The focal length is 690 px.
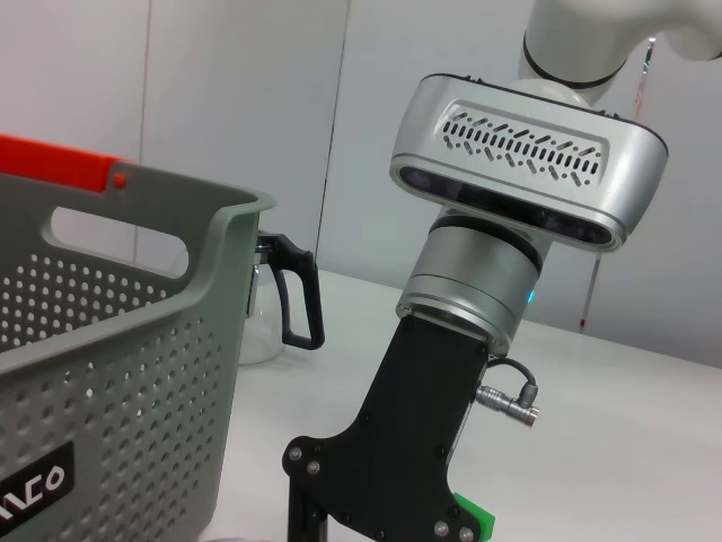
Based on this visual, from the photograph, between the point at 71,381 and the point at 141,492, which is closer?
the point at 71,381

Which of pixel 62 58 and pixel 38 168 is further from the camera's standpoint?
pixel 62 58

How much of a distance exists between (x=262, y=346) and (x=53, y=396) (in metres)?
0.419

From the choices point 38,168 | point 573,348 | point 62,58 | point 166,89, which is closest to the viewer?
point 38,168

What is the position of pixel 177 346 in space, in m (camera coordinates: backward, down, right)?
(-0.308, 0.032, -0.078)

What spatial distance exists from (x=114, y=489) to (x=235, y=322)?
0.332 ft

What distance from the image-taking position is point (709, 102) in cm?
84.7

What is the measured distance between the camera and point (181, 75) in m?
0.670

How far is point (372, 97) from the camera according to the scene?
0.964m

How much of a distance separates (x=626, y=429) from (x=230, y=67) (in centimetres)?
53.6

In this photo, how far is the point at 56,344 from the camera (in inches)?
9.12

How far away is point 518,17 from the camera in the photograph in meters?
0.888

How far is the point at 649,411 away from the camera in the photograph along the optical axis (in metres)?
0.676

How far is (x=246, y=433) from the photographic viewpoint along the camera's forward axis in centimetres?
51.6

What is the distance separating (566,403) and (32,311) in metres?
0.473

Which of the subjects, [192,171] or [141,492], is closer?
[141,492]

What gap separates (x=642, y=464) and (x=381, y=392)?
0.362 m

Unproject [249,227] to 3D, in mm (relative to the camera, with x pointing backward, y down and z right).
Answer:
(-341, -24, -51)

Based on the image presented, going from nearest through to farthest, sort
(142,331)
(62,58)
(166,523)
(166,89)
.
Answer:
(142,331), (166,523), (62,58), (166,89)

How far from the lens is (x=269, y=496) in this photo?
440 millimetres

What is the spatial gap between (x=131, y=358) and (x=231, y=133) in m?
0.530

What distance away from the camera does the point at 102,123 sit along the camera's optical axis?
1.941 ft

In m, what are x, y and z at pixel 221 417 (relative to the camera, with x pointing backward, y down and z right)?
(-0.367, 0.076, -0.070)
